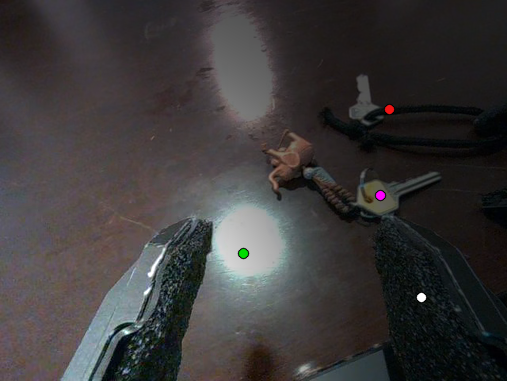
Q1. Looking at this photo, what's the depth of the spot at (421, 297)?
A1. 3.0 inches

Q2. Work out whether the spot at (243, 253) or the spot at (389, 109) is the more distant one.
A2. The spot at (389, 109)

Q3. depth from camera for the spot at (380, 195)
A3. 6.8 inches

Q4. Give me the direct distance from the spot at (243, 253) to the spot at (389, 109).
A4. 5.0 inches

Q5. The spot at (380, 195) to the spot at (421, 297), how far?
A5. 4.1 inches

